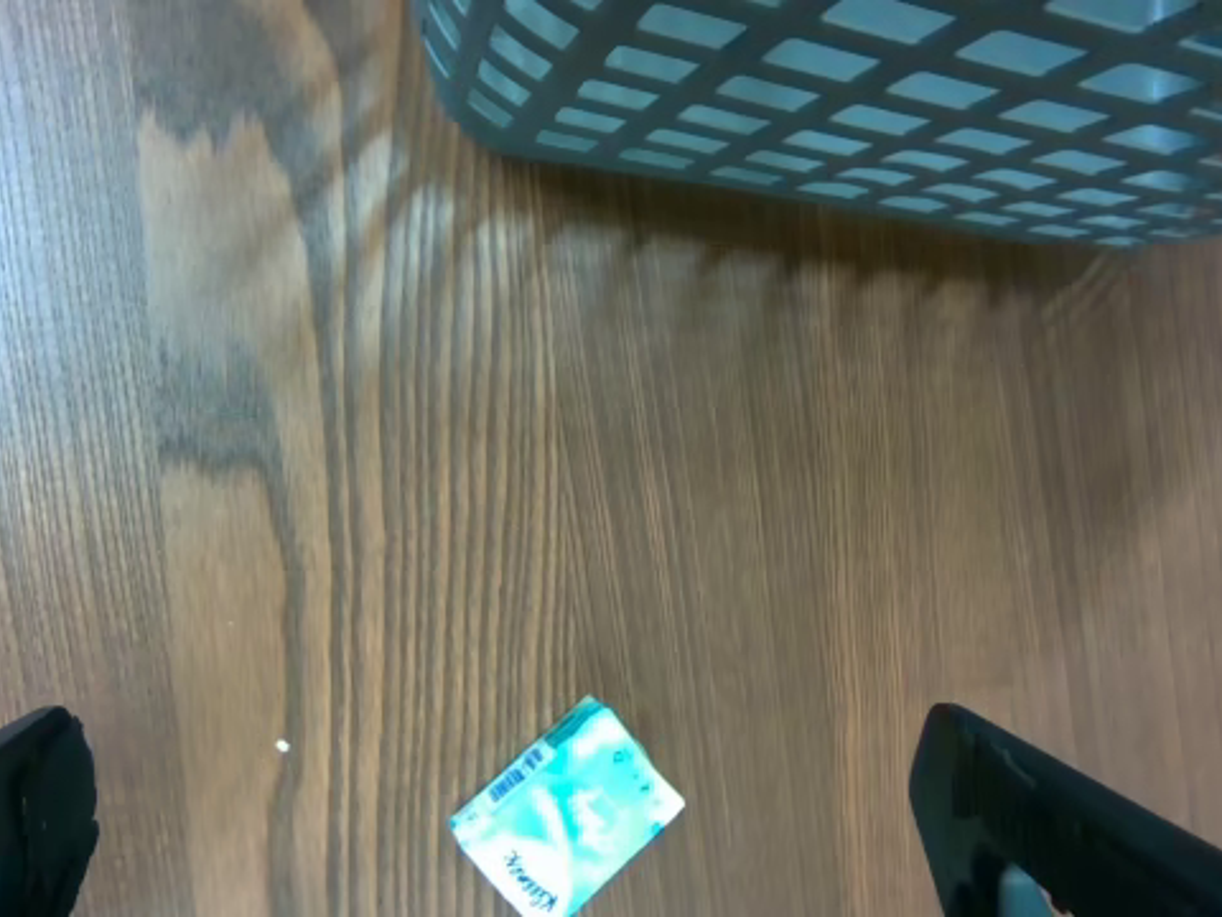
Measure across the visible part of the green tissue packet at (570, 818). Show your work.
Physical size ≈ 5.6 cm
Opposite edges: (516, 758), (617, 869)
Apparent size = √((617 − 516)² + (869 − 758)²) = 150 px
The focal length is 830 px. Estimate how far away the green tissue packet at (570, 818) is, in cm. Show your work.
Depth = focal length × physical size / apparent size = 830 × 5.6 / 150 = 31.0 cm
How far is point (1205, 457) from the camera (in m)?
0.427
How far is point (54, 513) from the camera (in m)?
0.287
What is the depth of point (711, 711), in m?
0.351
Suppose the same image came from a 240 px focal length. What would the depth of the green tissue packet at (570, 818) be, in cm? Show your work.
Depth = focal length × physical size / apparent size = 240 × 5.6 / 150 = 9.0 cm
